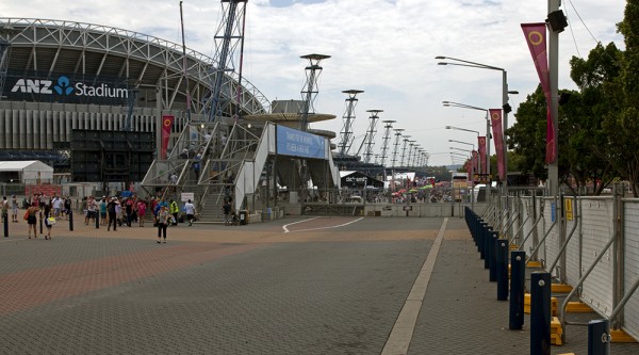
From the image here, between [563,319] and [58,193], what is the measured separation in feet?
181

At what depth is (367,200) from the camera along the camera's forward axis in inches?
2500

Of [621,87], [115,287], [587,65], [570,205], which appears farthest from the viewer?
[587,65]

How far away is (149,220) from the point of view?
149 ft

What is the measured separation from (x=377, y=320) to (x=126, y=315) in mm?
3825

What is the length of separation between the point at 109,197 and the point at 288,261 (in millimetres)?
25113

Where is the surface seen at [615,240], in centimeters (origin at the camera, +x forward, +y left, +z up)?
(919, -363, -77)

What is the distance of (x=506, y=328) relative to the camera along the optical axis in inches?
390

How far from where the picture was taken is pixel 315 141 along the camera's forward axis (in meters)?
56.6

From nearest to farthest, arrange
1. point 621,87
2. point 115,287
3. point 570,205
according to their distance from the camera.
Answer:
point 570,205, point 115,287, point 621,87

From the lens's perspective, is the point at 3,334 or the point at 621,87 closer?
the point at 3,334

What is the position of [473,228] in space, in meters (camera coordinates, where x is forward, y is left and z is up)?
(27.81, -5.73, -1.90)

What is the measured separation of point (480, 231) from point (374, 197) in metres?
40.7

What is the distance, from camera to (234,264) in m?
19.2

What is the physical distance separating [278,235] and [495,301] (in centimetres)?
2192

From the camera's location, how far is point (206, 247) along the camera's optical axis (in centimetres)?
2566

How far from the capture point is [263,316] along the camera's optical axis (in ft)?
36.3

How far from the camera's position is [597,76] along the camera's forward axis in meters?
36.8

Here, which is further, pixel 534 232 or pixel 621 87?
pixel 621 87

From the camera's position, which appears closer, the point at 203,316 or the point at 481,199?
the point at 203,316

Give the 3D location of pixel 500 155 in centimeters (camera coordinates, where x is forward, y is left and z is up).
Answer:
(3044, -736, 91)

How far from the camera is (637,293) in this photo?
860 cm

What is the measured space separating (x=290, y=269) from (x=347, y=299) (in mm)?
5446
